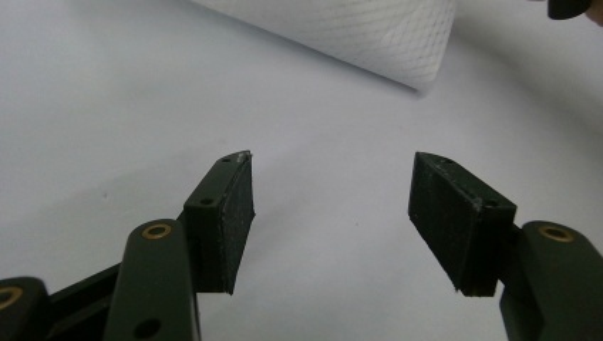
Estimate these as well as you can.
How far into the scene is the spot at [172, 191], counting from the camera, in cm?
I'd say 14.2 centimetres.
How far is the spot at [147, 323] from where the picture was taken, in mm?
Looks like 49 millimetres.
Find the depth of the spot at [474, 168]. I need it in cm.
Its depth is about 20.6 centimetres.
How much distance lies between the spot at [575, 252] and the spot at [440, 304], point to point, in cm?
That's roughly 10.6 centimetres.
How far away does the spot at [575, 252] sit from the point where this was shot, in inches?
The camera is 2.5 inches from the spot at [575, 252].
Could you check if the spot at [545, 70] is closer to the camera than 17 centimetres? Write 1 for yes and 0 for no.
0
